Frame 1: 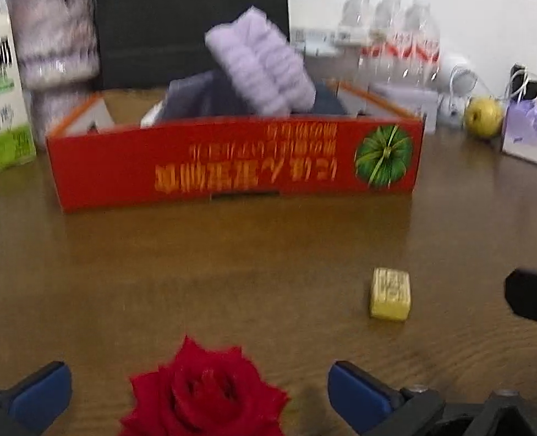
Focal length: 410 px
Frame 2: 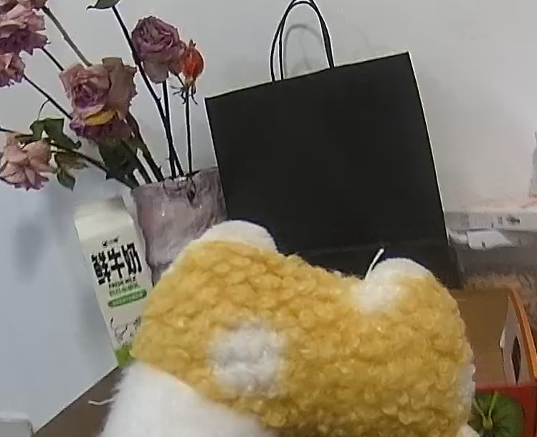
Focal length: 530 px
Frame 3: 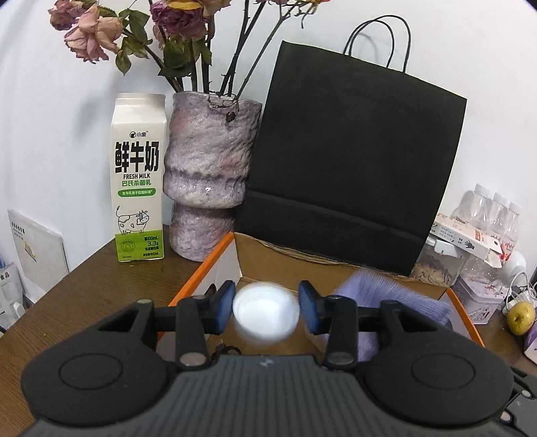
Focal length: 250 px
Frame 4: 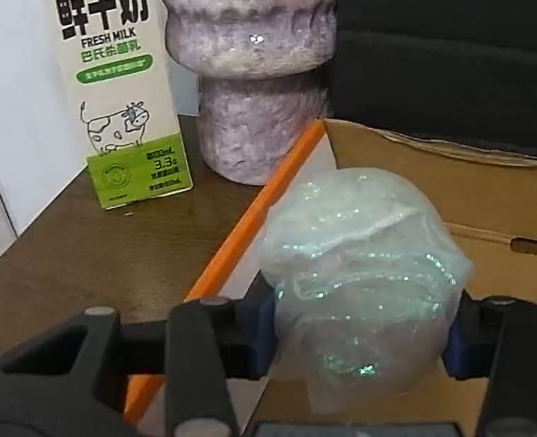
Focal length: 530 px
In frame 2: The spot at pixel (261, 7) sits 69.8 centimetres from the camera.
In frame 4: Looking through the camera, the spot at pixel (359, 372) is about 11.6 centimetres away.
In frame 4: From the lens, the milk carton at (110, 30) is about 31.1 centimetres away.
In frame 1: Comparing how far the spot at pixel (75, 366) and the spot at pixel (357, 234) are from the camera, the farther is the spot at pixel (357, 234).
